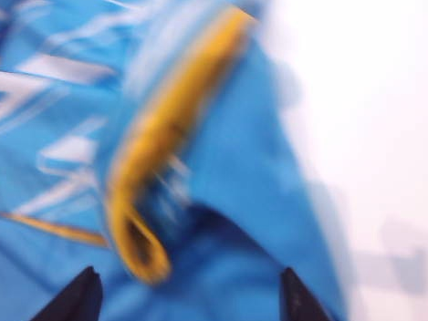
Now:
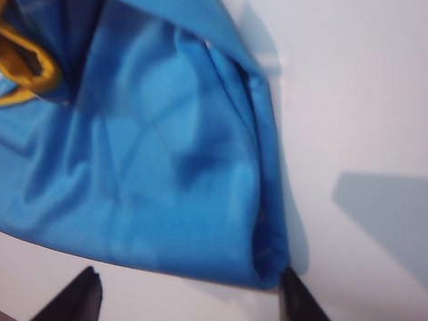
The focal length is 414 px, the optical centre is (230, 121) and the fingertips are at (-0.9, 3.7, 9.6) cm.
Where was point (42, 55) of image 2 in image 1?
[161, 253]
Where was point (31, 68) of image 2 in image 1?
[141, 254]
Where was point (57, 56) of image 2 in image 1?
[172, 254]
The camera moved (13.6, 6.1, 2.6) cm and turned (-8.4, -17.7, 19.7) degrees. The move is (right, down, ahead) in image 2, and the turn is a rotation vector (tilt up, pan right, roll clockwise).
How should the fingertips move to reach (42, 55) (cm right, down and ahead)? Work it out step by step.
Match in image 1: (161, 253)
Lens distortion: small
Corrected for the turn = (161, 253) rotated by (8.4, 17.7, -19.7) degrees = (325, 184)
Parallax in x = 325 - 42 = 283 px
Pixels from centre = 325 - 230 = 95 px
Depth = (focal length · move right - pixels from centre · move ahead) / parallax = (414 · 13.6 - 95 · 2.6) / 283 = (5630.4 - 247) / 283 = 5383.4 / 283 = 19.0 cm
Right of the camera = (x - centre x) · depth / focal length = (42 - 230) · 19.0 / 414 = -8.6 cm
Down from the camera = (y - centre y) · depth / focal length = (55 - 121) · 19.0 / 414 = -3.0 cm
From the fingertips = (right, down, depth) - fingertips = (-8.6, -3.0, 19.0) - (-0.9, 3.7, 9.6) = (-7.7, -6.7, 9.4) cm
Between the fingers? no
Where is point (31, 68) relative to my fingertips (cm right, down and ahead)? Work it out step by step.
Match in image 1: (141, 254)
Lens distortion: small
Corrected for the turn = (141, 254) rotated by (8.4, 17.7, -19.7) degrees = (307, 190)
Parallax in x = 307 - 31 = 276 px
Pixels from centre = 307 - 230 = 77 px
Depth = (focal length · move right - pixels from centre · move ahead) / parallax = (414 · 13.6 - 77 · 2.6) / 276 = (5630.4 - 200.2) / 276 = 5430.2 / 276 = 19.7 cm
Right of the camera = (x - centre x) · depth / focal length = (31 - 230) · 19.7 / 414 = -9.5 cm
Down from the camera = (y - centre y) · depth / focal length = (68 - 121) · 19.7 / 414 = -2.5 cm
From the fingertips = (right, down, depth) - fingertips = (-9.5, -2.5, 19.7) - (-0.9, 3.7, 9.6) = (-8.6, -6.2, 10.1) cm
Between the fingers? no
